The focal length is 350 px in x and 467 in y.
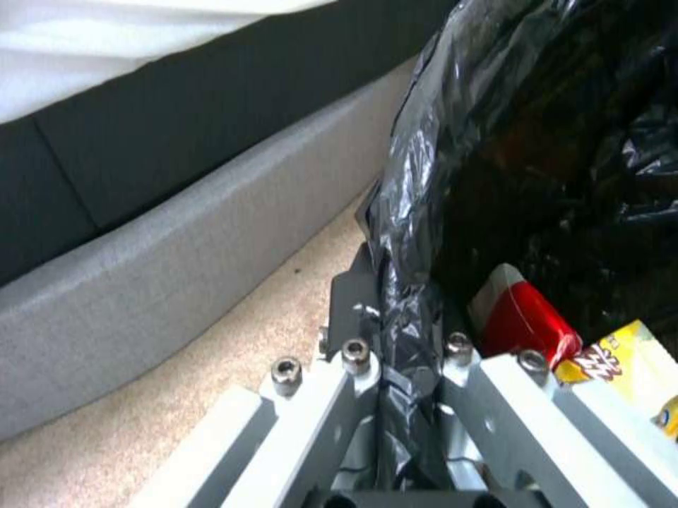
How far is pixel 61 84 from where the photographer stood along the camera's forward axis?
336 millimetres

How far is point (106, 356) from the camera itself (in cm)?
48.3

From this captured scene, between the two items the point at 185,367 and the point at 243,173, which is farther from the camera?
the point at 185,367

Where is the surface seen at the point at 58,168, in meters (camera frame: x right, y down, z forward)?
(-0.299, -0.073, 0.363)

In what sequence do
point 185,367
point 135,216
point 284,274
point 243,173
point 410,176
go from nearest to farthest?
1. point 410,176
2. point 135,216
3. point 243,173
4. point 185,367
5. point 284,274

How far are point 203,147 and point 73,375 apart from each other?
30.1 centimetres

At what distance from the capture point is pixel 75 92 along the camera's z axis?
0.345 meters

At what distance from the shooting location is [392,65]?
0.618 meters

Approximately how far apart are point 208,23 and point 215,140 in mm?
109

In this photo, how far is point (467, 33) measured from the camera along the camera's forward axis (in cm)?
10.2

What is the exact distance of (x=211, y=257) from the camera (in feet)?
1.677

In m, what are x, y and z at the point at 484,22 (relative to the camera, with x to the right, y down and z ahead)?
(0.044, -0.053, 0.101)

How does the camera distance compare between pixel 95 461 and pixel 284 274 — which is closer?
pixel 95 461

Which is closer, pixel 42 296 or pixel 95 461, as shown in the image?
pixel 42 296

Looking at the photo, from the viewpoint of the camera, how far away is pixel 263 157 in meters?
0.513

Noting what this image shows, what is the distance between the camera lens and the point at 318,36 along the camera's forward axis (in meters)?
0.478

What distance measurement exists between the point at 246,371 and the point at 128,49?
35.2 centimetres

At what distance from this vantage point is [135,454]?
470 millimetres

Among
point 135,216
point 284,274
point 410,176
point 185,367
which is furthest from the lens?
point 284,274

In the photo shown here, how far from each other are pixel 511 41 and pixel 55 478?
24.75 inches

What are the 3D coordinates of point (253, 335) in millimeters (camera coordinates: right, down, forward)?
(-138, 95, 565)

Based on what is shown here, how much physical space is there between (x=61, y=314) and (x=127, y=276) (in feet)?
0.262

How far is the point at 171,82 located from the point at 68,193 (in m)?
0.148
